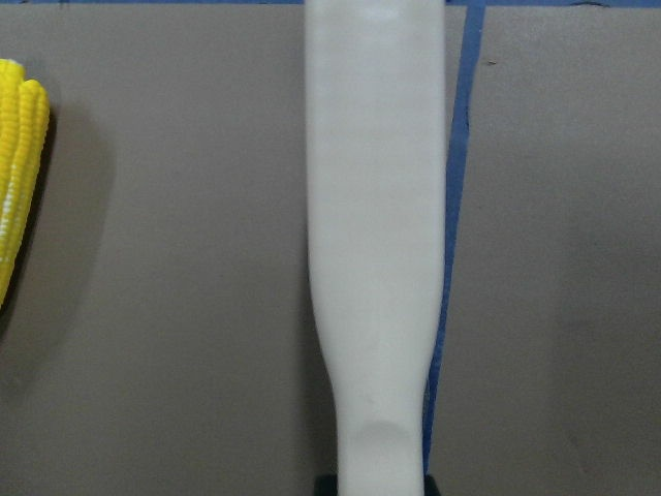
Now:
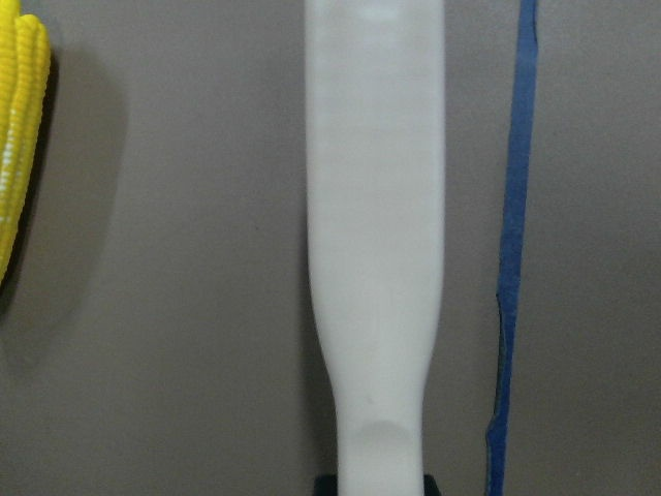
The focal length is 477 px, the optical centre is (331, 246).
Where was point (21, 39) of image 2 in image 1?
[23, 104]
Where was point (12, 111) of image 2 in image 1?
[13, 166]
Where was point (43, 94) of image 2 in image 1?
[42, 148]
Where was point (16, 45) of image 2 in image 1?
[18, 109]
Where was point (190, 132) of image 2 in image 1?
[168, 188]
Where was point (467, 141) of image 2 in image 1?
hidden
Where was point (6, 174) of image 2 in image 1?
[6, 220]
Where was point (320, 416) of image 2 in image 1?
[270, 446]
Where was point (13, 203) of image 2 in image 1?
[11, 245]
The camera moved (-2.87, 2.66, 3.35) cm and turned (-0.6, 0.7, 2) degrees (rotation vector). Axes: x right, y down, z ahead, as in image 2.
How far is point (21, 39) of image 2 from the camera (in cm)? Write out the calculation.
In image 1: (23, 104)
Lens distortion: small
With the camera's turn undone = (23, 104) rotated by (0.6, -0.7, -2) degrees = (9, 108)
Parallax in y = 108 − 39 = 69 px
Pixels from centre = 108 − 246 = -138 px
Depth = (focal length × move down − pixels from centre × move ahead) ÷ parallax = (477 × 2.66 − (-138) × 3.35) ÷ 69 = (1268.82 − (-462.3)) ÷ 69 = 1731.12 ÷ 69 = 25.1 cm
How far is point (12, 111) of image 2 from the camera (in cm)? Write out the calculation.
In image 1: (13, 166)
Lens distortion: small
With the camera's turn undone = (13, 166) rotated by (0.6, -0.7, -2) degrees = (1, 172)
Parallax in y = 172 − 111 = 61 px
Pixels from centre = 172 − 246 = -74 px
Depth = (focal length × move down − pixels from centre × move ahead) ÷ parallax = (477 × 2.66 − (-74) × 3.35) ÷ 61 = (1268.82 − (-247.9)) ÷ 61 = 1516.72 ÷ 61 = 24.9 cm
